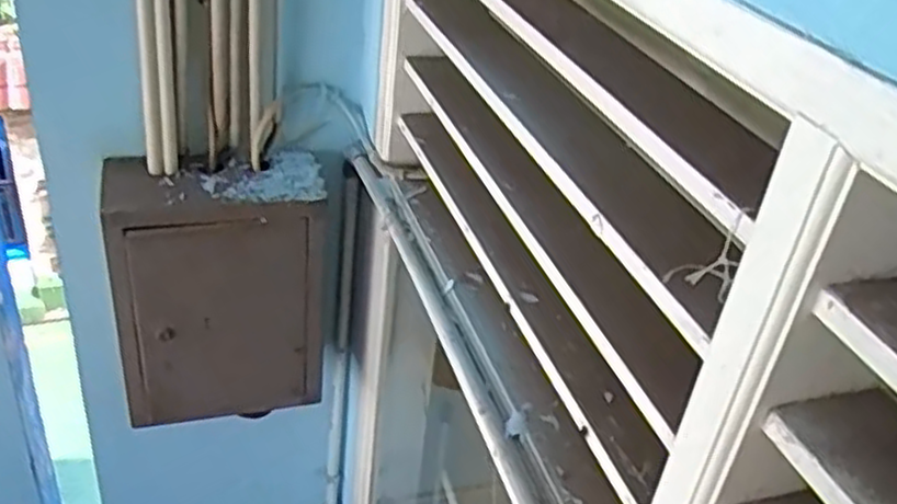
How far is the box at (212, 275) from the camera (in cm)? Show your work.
Opposite edges: (139, 156), (139, 427)
Physical size ≈ 41.8 cm
Apparent size = 427 - 156 = 271 px
Focal length ≈ 820 px
Depth = focal length · physical size / apparent size = 820 · 41.8 / 271 = 126.5 cm
